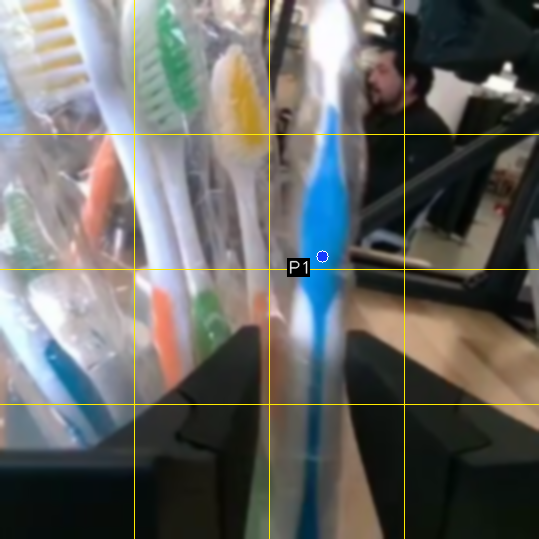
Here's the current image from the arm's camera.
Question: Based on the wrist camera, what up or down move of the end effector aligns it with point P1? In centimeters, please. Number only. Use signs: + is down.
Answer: -2.6

